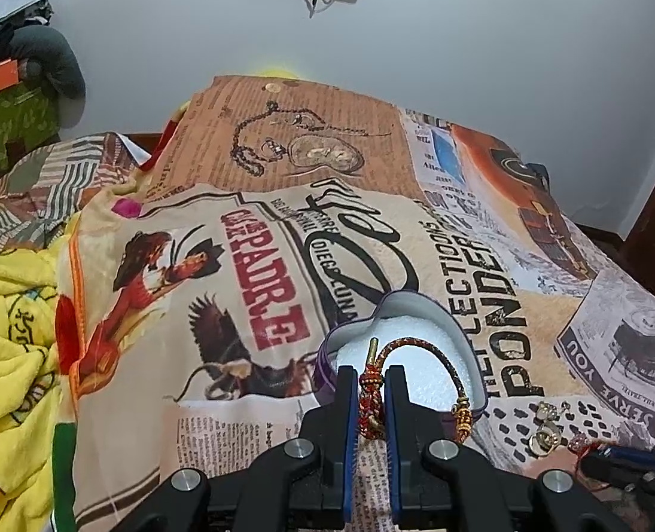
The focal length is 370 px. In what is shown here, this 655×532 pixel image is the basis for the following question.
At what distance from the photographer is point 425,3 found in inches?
43.57

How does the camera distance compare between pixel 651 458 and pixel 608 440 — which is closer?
pixel 651 458

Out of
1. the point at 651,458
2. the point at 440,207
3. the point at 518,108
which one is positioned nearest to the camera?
the point at 651,458

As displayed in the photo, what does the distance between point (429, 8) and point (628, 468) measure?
4.928ft

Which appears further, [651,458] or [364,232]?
[364,232]

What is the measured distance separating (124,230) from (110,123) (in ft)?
4.315

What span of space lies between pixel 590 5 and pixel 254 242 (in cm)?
180.8

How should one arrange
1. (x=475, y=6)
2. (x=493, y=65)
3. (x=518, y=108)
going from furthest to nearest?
(x=518, y=108) → (x=493, y=65) → (x=475, y=6)

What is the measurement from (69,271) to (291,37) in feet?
4.027

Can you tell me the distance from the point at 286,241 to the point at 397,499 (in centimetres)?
25.5

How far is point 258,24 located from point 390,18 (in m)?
0.496

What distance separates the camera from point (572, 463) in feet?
0.624

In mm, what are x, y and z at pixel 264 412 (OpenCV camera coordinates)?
(-38, 84, 200)

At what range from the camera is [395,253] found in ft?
1.019

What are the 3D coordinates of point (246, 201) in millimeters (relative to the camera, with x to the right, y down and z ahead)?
(-105, -83, 463)

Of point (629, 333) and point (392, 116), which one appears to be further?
point (392, 116)

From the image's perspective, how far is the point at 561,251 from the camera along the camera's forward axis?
513 mm

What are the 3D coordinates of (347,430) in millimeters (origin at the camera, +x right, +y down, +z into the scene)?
(4, 41, 85)

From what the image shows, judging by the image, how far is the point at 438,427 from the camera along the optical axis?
0.084 meters

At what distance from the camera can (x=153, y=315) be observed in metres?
0.265

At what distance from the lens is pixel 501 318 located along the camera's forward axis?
0.916 ft

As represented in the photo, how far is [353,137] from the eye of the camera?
65.5cm

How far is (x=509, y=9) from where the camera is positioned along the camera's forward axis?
3.572 feet
